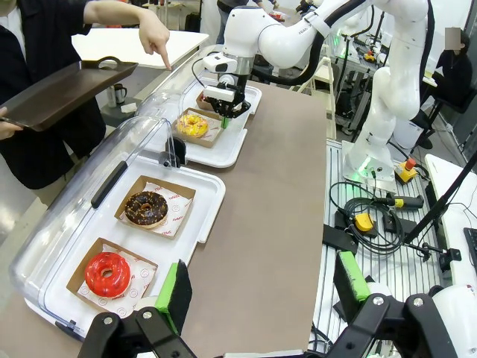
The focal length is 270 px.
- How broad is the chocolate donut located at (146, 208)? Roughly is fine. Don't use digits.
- Nine centimetres.
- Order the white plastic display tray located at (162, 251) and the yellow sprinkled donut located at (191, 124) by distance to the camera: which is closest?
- The white plastic display tray.
